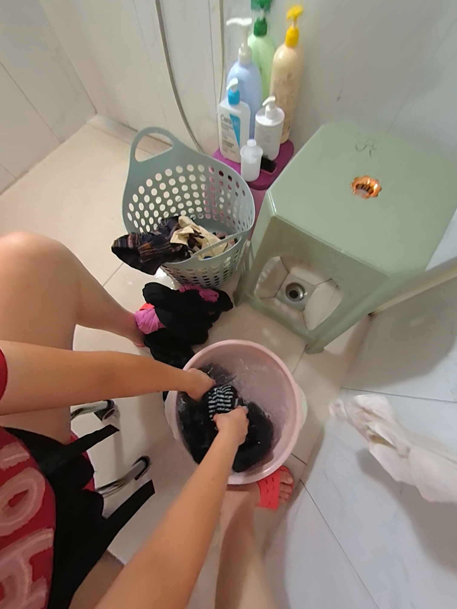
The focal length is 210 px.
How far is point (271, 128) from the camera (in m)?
0.607
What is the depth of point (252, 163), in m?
0.620
